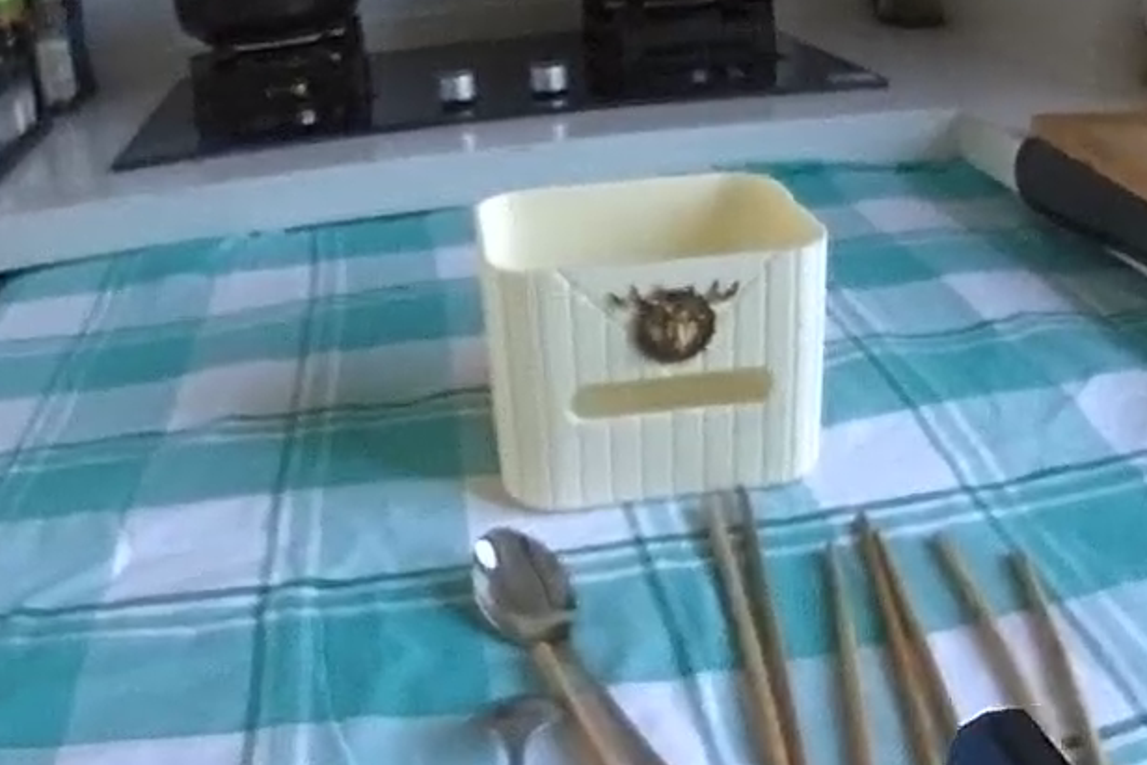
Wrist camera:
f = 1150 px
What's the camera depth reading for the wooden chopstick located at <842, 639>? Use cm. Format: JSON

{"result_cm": 44.5}

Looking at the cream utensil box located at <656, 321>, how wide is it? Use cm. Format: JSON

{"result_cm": 16.0}

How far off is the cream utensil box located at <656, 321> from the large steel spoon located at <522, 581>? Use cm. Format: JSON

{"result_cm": 13.1}

